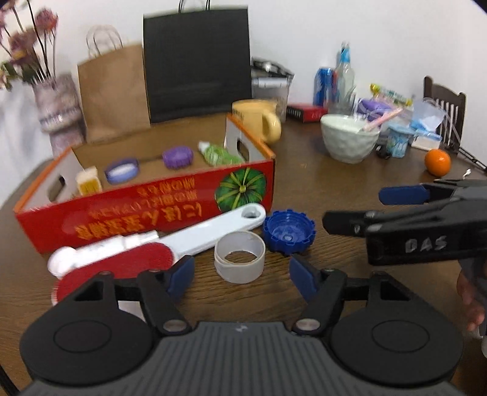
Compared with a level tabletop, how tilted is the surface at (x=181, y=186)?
89 deg.

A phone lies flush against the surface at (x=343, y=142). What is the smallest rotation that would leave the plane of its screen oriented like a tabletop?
75 deg.

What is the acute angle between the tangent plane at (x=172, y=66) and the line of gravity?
3 deg.

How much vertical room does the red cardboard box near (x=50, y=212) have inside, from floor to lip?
67 mm.

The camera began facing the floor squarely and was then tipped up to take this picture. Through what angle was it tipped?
55 deg.

